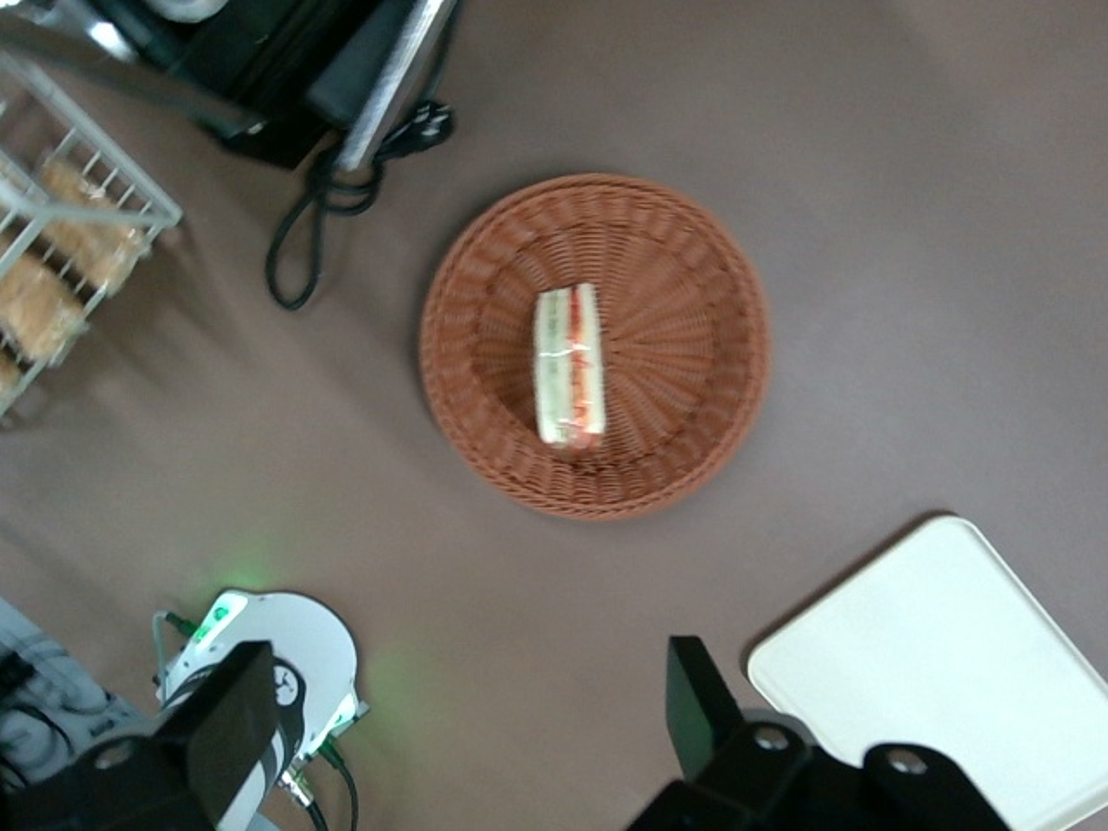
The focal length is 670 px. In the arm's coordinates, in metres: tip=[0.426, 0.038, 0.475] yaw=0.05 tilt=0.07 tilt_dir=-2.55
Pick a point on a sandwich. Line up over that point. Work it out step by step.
Sandwich: at (570, 364)
Where the gripper would land: (569, 395)
Error right in the picture ≈ 0.000 m
Error up in the picture ≈ 0.023 m
Picture right, in the arm's axes = (cos(yaw), sin(yaw)) = (cos(0.05), sin(0.05)) = (0.999, 0.050)
Picture up, in the arm's axes = (-sin(yaw), cos(yaw)) = (-0.050, 0.999)
Move = error right * picture right + error up * picture up = 0.000 * (0.999, 0.050) + 0.023 * (-0.050, 0.999) = (-0.001, 0.023) m
Goal = tip + move = (0.426, 0.038) + (-0.001, 0.023) = (0.425, 0.061) m
Distance to move = sqrt((-0.001)^2 + 0.023^2) = 0.023 m
Lined up already (within 0.02 m)? 0.023 >= 0.02, so no
